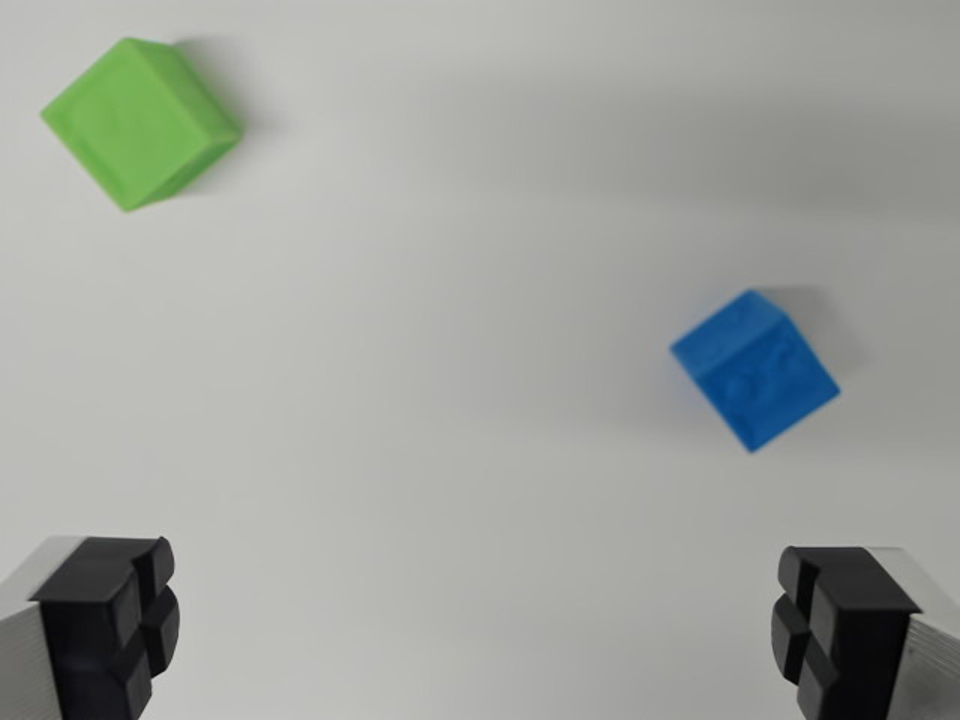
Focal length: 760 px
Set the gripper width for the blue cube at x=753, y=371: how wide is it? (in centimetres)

I'd say 5.4 cm.

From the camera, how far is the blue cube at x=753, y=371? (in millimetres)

378 mm.

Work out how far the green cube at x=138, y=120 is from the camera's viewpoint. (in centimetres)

It's 33.9 cm away.

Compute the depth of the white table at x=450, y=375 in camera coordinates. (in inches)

16.8 in from the camera.

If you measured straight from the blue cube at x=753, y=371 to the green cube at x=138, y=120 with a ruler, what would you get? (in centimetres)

About 31.0 cm.

